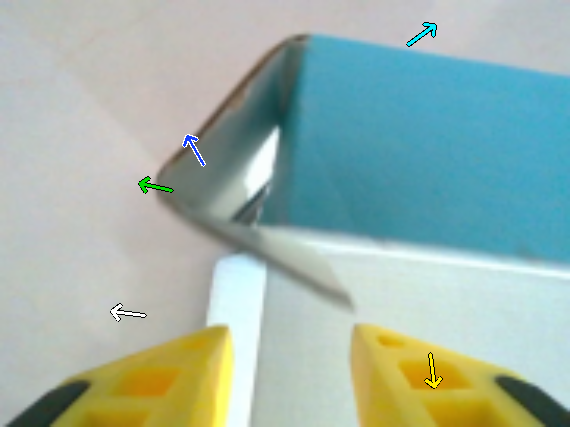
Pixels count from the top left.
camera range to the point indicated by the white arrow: 15.5 centimetres.
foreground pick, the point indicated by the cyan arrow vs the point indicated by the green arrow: The point indicated by the green arrow.
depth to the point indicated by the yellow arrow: 7.2 centimetres.
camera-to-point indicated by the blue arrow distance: 18.2 centimetres.
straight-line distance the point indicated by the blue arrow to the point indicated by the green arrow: 3.4 centimetres.
